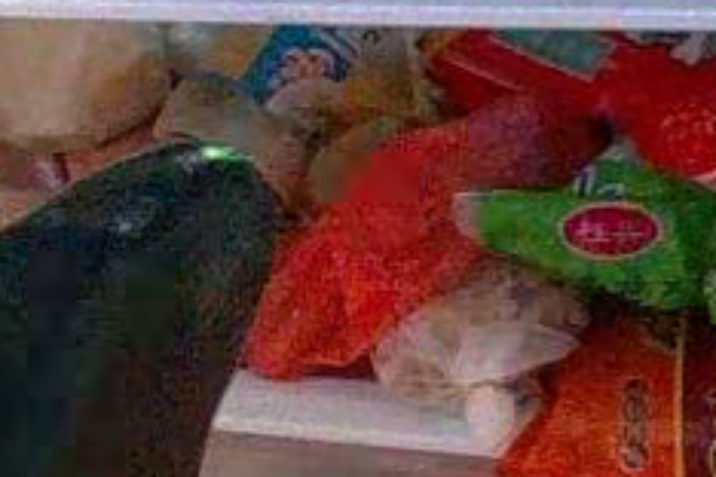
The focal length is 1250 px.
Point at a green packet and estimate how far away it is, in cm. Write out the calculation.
Pixel: (628, 233)
Edges: (567, 279), (613, 153)
Apparent size = sqrt((613 - 567)^2 + (279 - 153)^2) = 134 px
Real size ≈ 5.8 cm
Depth = focal length * real size / apparent size = 1250 * 5.8 / 134 = 54.1 cm
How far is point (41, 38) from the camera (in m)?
0.603
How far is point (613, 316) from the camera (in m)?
0.538
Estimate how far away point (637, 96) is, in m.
0.508
